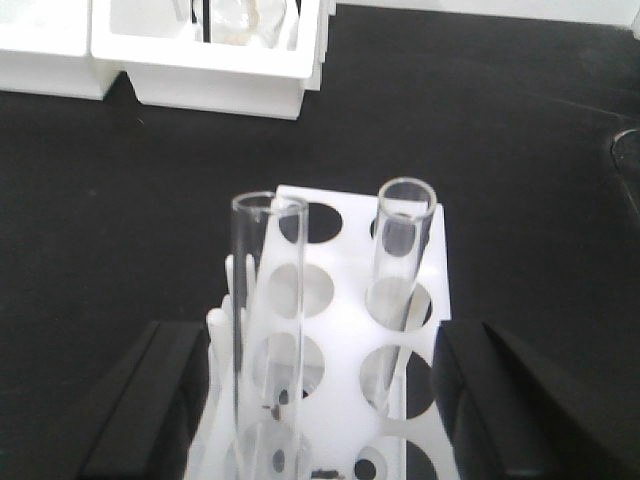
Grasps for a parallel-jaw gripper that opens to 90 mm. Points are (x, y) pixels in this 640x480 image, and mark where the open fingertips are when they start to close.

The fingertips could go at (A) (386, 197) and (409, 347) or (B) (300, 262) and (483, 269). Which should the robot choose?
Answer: A

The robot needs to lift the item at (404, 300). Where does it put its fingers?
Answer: [[322, 215], [475, 319]]

